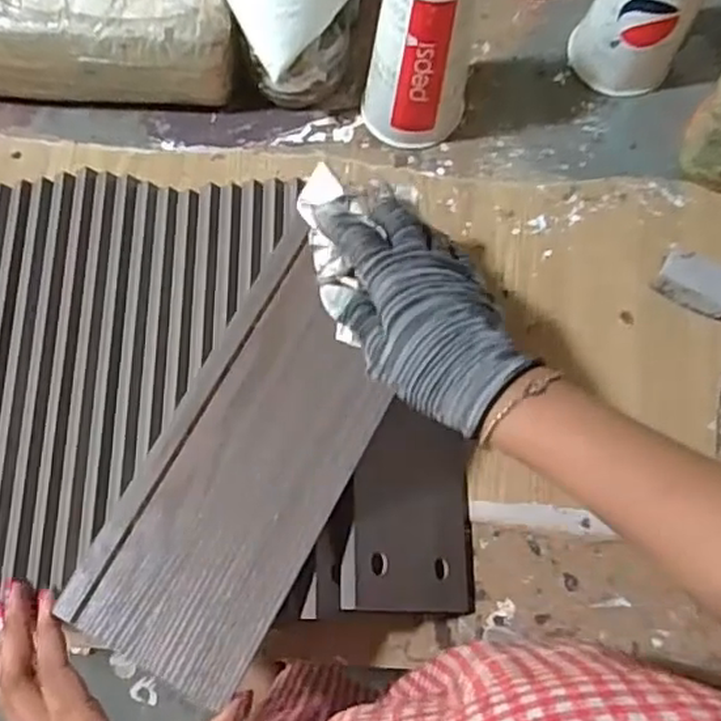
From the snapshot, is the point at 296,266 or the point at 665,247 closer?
the point at 296,266

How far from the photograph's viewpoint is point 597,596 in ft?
1.772

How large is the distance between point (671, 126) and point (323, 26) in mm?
319

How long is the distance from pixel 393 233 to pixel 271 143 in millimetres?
249

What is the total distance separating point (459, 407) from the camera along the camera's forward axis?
0.403 meters

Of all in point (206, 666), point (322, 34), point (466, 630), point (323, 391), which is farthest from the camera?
point (322, 34)

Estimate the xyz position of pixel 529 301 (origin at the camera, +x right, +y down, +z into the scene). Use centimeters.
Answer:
(13.7, -4.7, 61.6)

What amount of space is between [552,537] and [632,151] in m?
0.353

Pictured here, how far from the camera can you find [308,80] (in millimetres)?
642

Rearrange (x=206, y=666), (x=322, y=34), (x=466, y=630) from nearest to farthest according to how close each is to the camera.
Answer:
(x=206, y=666) → (x=466, y=630) → (x=322, y=34)

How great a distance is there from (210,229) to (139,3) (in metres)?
0.204

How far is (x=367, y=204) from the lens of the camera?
1.627 feet

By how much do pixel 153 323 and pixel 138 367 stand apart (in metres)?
0.032

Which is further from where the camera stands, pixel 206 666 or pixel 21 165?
pixel 21 165

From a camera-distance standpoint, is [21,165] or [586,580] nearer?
[586,580]

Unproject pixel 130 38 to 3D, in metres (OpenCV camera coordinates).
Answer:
(-0.181, -0.250, 0.580)

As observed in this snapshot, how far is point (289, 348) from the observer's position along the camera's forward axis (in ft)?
1.537

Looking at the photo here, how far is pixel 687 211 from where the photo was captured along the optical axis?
0.658 metres

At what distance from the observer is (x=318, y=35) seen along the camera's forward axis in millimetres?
599

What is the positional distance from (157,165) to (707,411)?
1.650ft

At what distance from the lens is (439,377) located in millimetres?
409

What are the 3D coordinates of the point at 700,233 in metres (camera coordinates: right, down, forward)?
(0.287, -0.106, 0.650)

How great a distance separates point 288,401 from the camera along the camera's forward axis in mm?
455
